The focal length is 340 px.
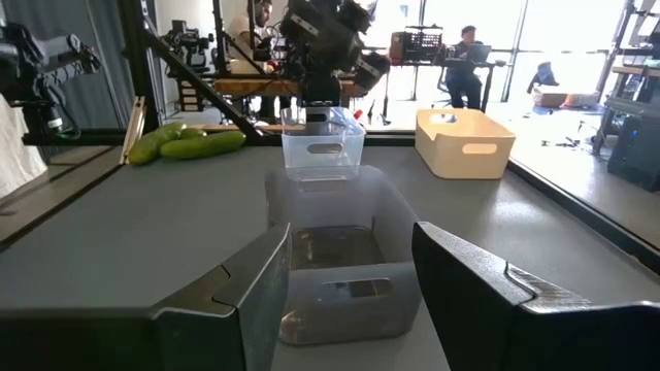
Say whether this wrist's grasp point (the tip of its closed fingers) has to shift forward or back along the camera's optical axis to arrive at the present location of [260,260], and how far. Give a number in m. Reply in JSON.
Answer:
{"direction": "back", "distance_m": 0.031}

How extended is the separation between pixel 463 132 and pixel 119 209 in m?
0.653

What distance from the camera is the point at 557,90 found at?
134.43 inches

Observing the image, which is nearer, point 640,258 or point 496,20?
point 640,258

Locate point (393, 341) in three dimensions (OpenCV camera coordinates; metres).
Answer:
(0.053, 0.130, 0.277)

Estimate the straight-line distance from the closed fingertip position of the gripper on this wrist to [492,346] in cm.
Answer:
5.1

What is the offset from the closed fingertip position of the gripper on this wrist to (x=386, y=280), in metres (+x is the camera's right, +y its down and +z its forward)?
(0.032, 0.054, 0.144)

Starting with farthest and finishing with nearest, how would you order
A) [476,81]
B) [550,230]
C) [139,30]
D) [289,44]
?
[476,81]
[139,30]
[289,44]
[550,230]

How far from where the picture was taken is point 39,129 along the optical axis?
70.5 centimetres

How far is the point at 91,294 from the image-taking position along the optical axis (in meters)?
0.319

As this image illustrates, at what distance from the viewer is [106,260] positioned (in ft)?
1.202

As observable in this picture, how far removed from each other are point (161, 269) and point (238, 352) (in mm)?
340

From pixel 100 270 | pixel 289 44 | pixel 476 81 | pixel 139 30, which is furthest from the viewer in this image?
pixel 476 81

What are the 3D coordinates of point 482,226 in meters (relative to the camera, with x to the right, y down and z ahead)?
(0.204, 0.055, 0.447)

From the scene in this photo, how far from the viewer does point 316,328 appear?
264 millimetres

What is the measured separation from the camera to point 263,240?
90 mm

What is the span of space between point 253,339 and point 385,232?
1.104ft

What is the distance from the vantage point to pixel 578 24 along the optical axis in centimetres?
319.6

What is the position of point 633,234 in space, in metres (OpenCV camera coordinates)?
(0.383, 0.062, 0.417)

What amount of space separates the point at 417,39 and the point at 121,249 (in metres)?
3.045

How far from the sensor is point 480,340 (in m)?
0.069

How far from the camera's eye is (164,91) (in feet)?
2.595

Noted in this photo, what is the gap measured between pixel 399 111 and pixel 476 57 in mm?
859

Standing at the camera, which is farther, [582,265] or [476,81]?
[476,81]

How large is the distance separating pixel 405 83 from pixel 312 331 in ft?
10.887

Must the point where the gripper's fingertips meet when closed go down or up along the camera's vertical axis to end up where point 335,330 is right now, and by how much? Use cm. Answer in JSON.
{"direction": "down", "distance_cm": 9.7}

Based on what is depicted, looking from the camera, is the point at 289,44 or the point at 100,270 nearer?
the point at 100,270
